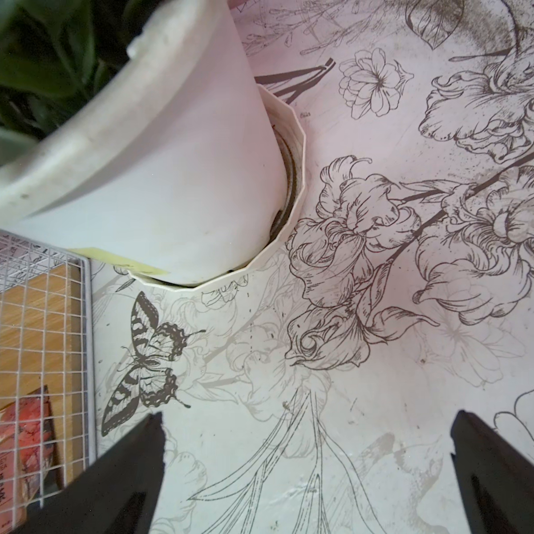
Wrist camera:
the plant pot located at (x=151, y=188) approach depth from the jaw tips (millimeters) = 51
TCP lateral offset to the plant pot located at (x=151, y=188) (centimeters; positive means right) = -6.1
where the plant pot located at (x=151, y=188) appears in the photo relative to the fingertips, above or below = above
